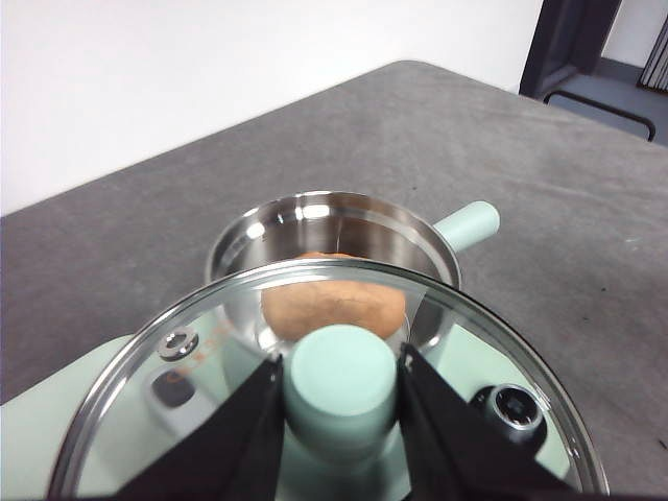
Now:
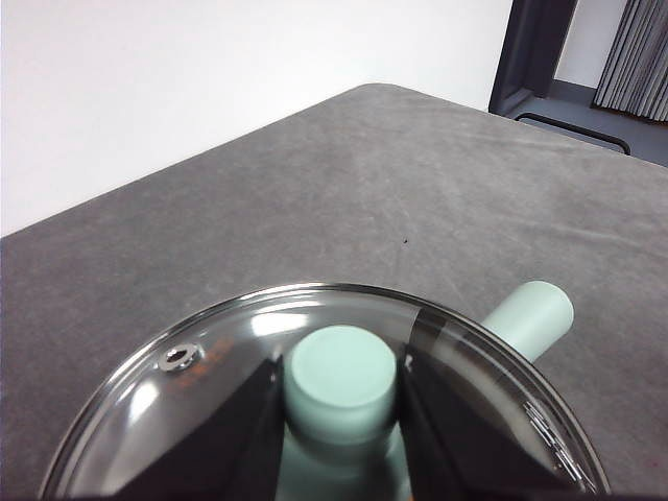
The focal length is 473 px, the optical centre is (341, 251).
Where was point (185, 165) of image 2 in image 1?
[247, 124]
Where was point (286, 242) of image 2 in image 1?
[323, 184]
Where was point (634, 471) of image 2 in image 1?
[550, 340]
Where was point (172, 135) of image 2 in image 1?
[239, 99]
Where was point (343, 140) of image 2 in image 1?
[374, 108]
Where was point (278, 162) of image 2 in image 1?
[320, 124]
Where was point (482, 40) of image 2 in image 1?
[514, 20]
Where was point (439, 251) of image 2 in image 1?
[440, 196]
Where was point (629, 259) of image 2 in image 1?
[591, 210]
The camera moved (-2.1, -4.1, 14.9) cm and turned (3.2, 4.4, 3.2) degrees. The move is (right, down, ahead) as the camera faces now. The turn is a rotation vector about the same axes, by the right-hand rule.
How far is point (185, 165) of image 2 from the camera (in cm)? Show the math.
In image 1: (247, 124)
Lens distortion: small
Corrected for the turn = (247, 124) rotated by (-3.2, -4.4, -3.2) degrees = (204, 156)
Shift in x = 204 - 185 = 19 px
Pixels from centre = 204 - 341 = -137 px
Depth = (focal length * move right - pixels from centre * move ahead) / shift = (473 * (-2.1) - (-137) * 14.9) / 19 = (-993.3 - (-2041.3)) / 19 = 1048 / 19 = 55.2 cm
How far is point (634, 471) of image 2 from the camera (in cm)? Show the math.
In image 1: (550, 340)
Lens distortion: small
Corrected for the turn = (550, 340) rotated by (-3.2, -4.4, -3.2) degrees = (515, 354)
Shift in x = 515 - 634 = -119 px
Pixels from centre = 515 - 341 = 174 px
Depth = (focal length * move right - pixels from centre * move ahead) / shift = (473 * (-2.1) - 174 * 14.9) / (-119) = (-993.3 - 2592.6) / (-119) = -3585.9 / (-119) = 30.1 cm
